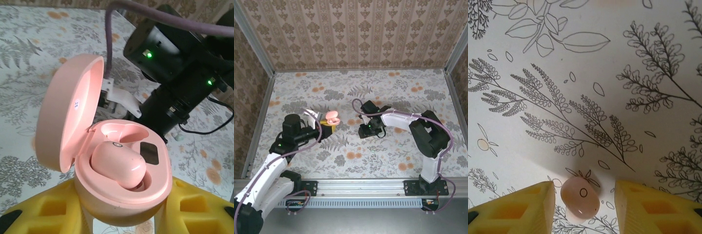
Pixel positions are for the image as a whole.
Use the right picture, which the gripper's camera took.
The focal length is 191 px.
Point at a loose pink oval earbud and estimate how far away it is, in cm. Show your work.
Location: (580, 197)
Edges: (565, 181), (595, 215)
Size in the image = sqrt((595 - 565)^2 + (215 - 181)^2) = 45 px
True size ≈ 2.2 cm
Distance from the camera = focal length * true size / size in the image = 191 * 2.2 / 45 = 9.3 cm
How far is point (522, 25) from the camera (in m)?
0.087
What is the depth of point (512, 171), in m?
0.115
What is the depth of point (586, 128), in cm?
9.1
